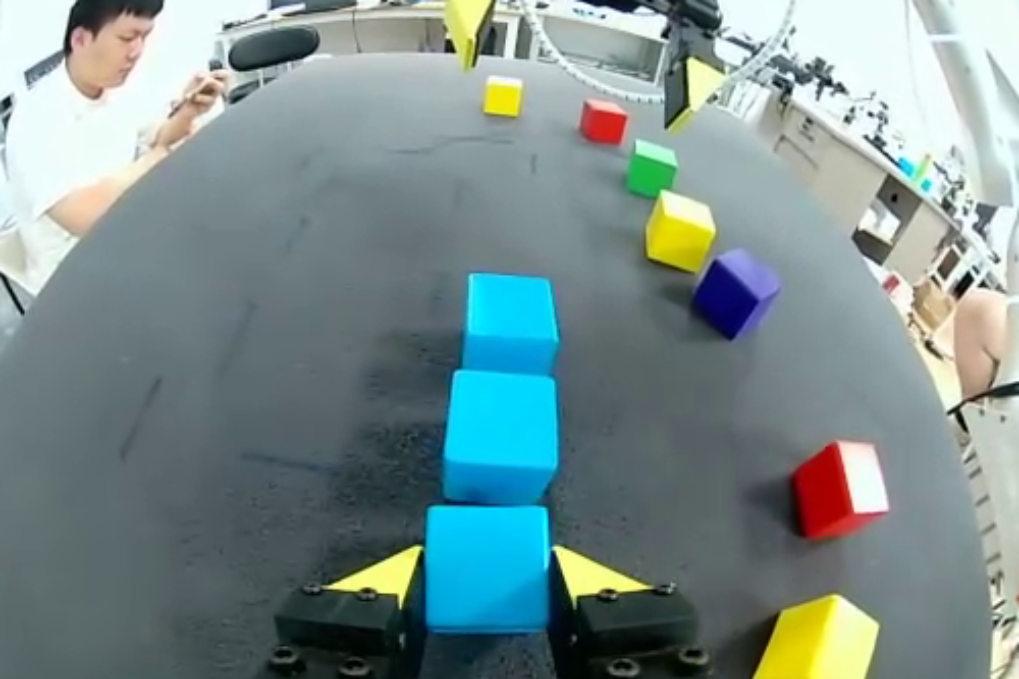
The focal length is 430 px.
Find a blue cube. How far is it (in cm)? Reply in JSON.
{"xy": [500, 443], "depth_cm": 11.4}
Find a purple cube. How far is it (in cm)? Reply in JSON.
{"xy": [736, 294], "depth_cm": 17.4}
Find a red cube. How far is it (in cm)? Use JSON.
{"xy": [840, 488], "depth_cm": 11.5}
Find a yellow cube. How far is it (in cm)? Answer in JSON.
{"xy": [681, 229], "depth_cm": 19.8}
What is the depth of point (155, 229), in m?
0.209
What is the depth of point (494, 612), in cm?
9.1
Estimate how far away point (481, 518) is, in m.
0.103
